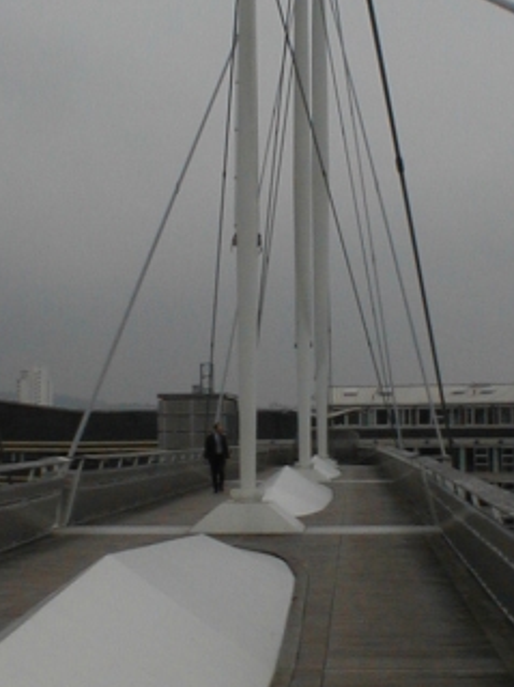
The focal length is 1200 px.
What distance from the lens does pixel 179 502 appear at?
73.4ft

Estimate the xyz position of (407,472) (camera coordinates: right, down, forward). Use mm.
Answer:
(2693, 2308, 21268)

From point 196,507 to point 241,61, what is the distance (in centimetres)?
878

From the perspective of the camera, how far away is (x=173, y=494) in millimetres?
24615

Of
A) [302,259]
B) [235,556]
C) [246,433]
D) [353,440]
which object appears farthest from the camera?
[353,440]

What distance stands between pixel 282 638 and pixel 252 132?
801 centimetres

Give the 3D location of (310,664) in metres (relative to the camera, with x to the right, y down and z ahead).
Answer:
(0.35, 2.09, 7.76)

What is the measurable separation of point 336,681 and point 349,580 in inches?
170

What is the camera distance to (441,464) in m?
16.2

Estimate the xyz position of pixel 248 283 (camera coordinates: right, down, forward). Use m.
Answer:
(-0.10, -0.74, 14.71)

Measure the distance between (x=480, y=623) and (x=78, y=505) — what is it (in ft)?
30.7

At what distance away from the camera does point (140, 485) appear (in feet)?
70.9

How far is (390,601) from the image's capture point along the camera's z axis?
10201mm

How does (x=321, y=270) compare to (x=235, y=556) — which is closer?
(x=235, y=556)

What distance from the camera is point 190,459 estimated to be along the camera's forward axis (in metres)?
30.1

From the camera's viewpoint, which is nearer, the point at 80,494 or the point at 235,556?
the point at 235,556

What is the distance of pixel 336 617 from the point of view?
9.47 m

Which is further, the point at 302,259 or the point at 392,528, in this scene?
the point at 302,259

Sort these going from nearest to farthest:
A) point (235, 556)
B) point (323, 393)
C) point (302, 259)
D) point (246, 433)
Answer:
point (235, 556) < point (246, 433) < point (302, 259) < point (323, 393)

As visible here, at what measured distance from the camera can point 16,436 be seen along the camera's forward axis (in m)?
35.5

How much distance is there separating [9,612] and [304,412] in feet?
56.7

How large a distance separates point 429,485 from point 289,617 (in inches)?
296

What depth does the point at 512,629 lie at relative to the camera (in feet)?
28.7
